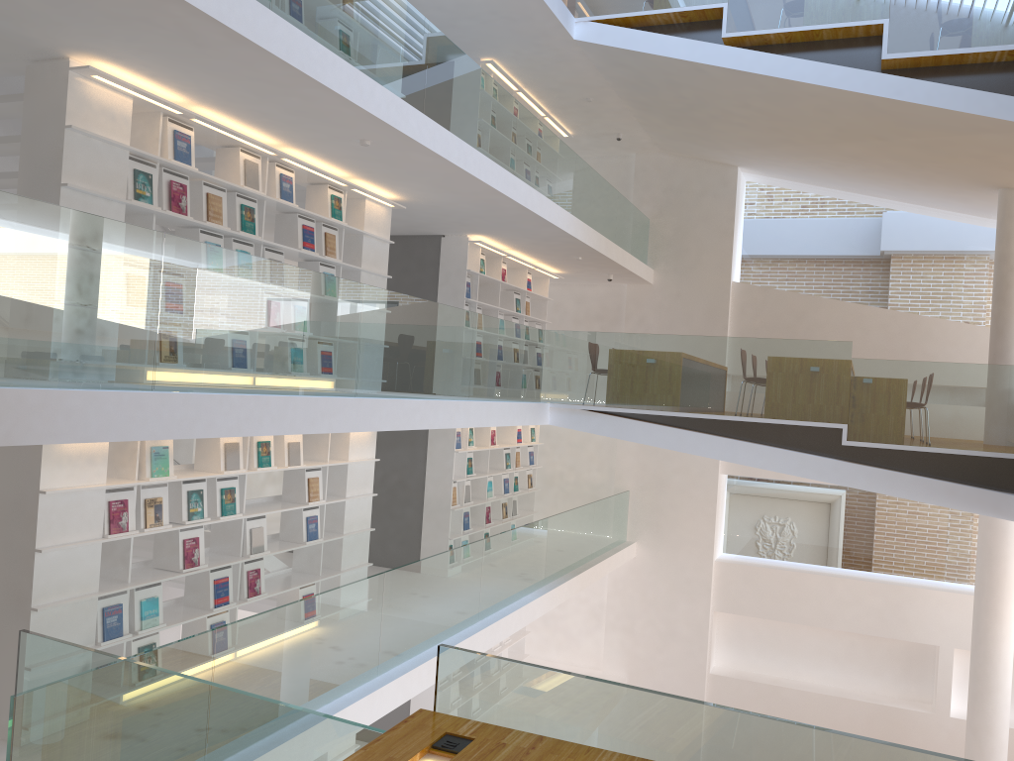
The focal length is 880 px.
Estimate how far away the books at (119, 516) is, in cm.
546.8
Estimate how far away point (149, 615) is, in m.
5.737
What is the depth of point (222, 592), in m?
6.383
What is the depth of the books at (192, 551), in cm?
608.8
